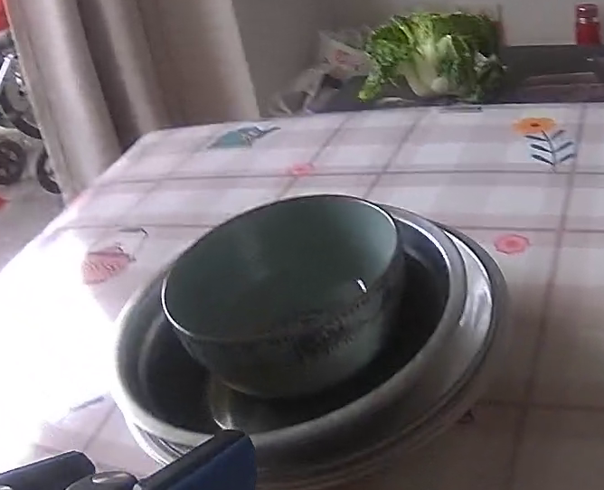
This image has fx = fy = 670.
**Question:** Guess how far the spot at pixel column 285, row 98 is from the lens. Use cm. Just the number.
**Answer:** 200.9

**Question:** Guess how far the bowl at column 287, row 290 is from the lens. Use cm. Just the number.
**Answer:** 35.3

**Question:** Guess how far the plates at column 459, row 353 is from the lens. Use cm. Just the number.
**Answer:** 26.7

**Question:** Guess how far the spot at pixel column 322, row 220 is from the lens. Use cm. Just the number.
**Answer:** 34.7

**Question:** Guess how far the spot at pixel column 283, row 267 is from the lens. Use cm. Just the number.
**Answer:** 35.4

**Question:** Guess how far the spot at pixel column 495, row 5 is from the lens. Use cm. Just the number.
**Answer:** 204.3

